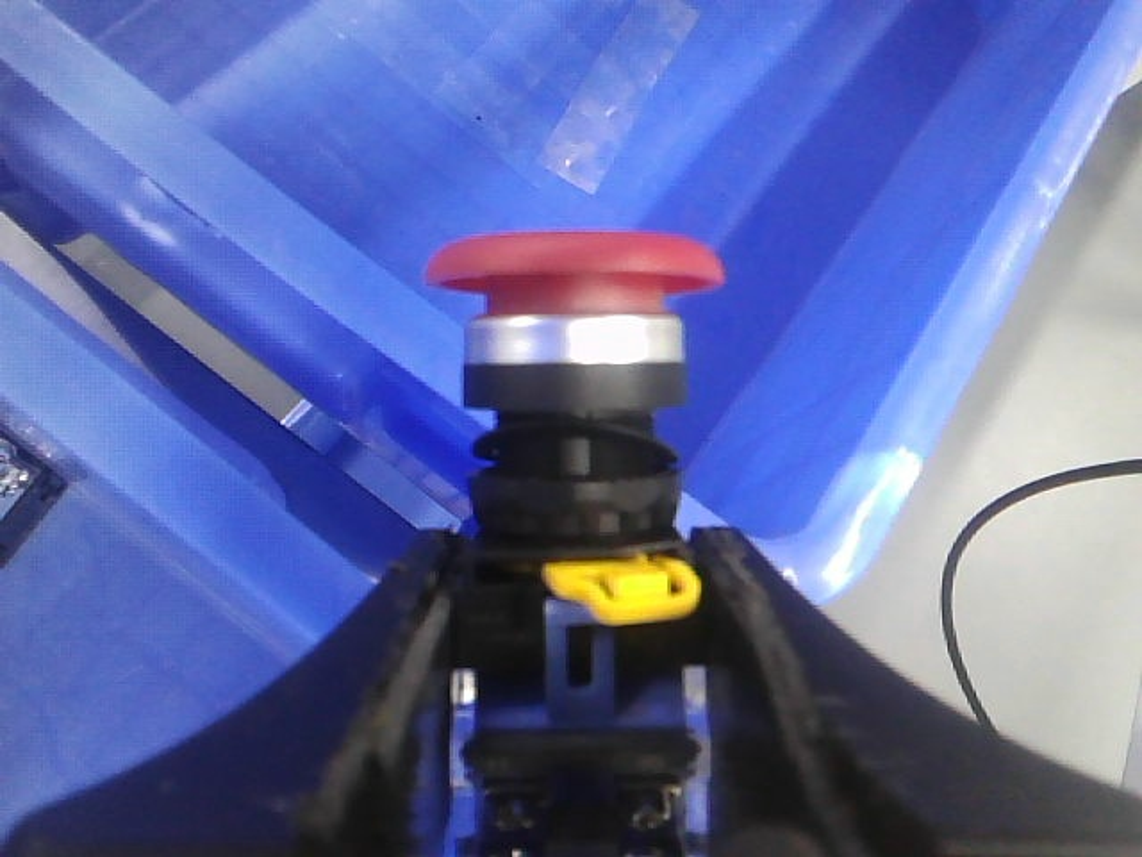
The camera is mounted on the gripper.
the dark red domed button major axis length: 4 centimetres
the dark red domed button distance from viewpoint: 10 centimetres
